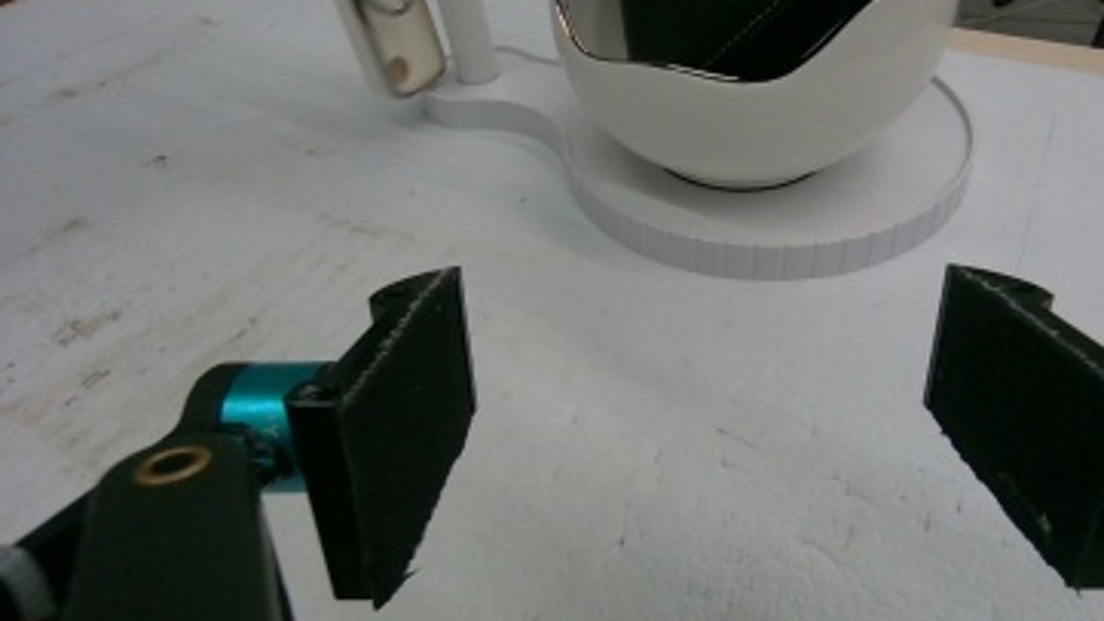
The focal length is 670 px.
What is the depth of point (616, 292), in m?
0.23
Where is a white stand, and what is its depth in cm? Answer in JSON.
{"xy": [821, 227], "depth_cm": 22.9}
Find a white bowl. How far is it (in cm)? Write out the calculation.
Location: (732, 133)
Edge pixels: (573, 84), (925, 84)
Apparent span = 925 − 573 = 352 px
Actual span ≈ 11.1 cm
Distance from the camera = focal length × actual span ÷ apparent span = 670 × 11.1 ÷ 352 = 21.1 cm
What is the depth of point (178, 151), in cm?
31.5
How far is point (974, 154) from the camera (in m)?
0.25
